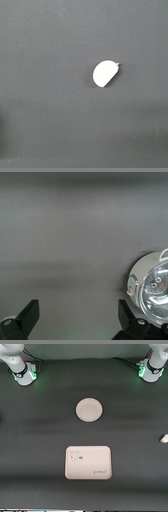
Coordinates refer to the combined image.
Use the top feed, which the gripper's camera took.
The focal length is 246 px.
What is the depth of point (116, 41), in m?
0.55
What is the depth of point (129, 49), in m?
0.56
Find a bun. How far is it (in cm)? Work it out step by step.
Position in the image: (104, 74)
Edge pixels: (94, 83), (114, 61)
Size in the image = √((114 - 94)² + (83 - 61)²) = 30 px
Actual size ≈ 6.6 cm
Depth = focal length · actual size / size in the image = 246 · 6.6 / 30 = 54.1 cm
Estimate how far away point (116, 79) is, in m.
0.58
